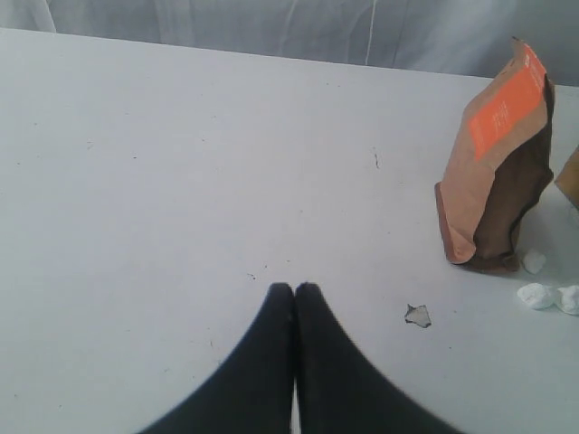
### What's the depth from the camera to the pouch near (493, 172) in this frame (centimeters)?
33.7 cm, roughly.

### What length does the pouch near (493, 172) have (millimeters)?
I'd say 177 mm.

